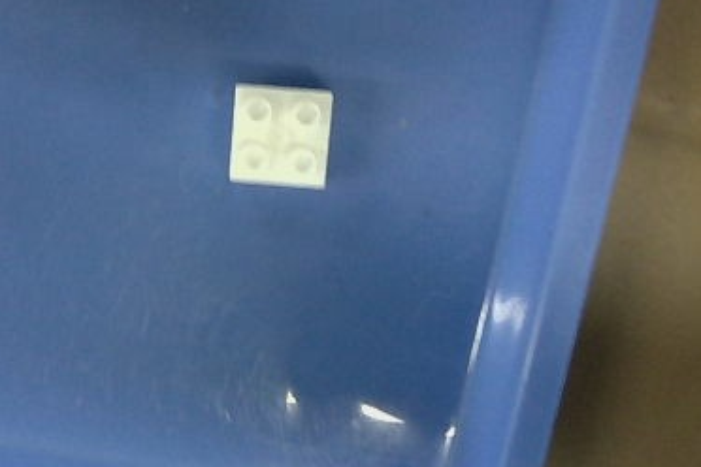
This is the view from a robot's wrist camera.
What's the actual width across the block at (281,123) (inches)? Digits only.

1.2

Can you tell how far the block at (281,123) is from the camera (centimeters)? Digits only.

28.7

